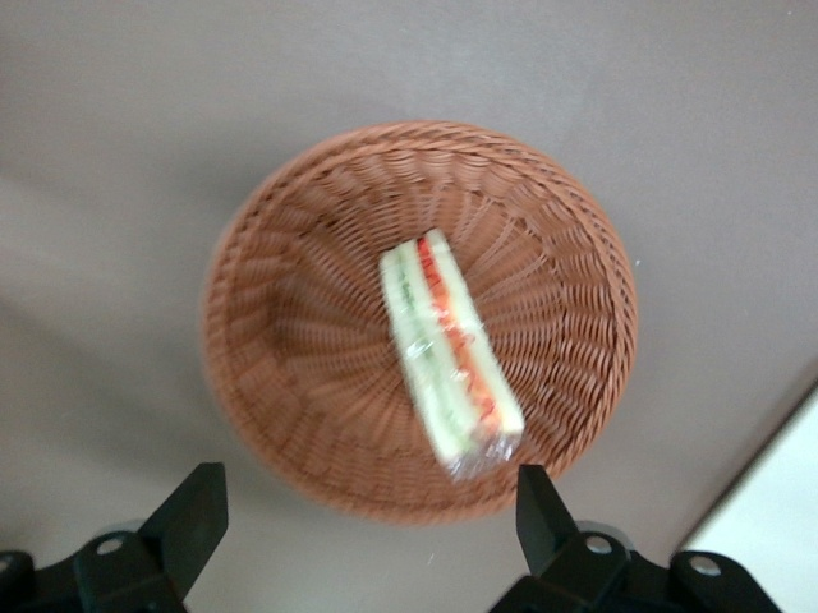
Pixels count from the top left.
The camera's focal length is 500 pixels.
A gripper closing on the sandwich needs an opening of about 5.3 centimetres.
The depth of the sandwich is 28.9 centimetres.
